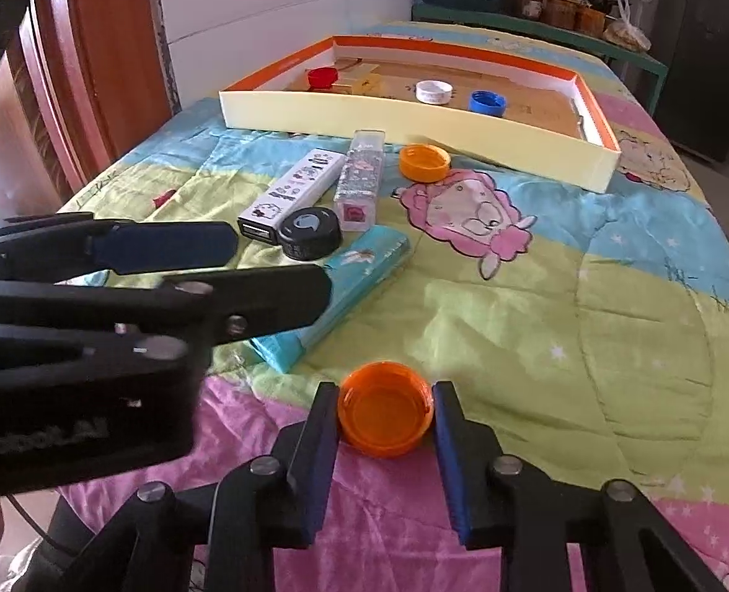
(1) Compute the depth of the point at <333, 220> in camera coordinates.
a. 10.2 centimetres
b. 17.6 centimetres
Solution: b
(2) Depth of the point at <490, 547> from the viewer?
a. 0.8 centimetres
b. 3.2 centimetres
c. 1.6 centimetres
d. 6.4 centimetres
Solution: d
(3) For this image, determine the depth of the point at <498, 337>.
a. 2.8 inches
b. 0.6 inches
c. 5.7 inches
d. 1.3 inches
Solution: c
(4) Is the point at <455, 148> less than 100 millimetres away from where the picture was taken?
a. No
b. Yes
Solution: a
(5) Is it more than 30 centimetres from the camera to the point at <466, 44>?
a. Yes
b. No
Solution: a
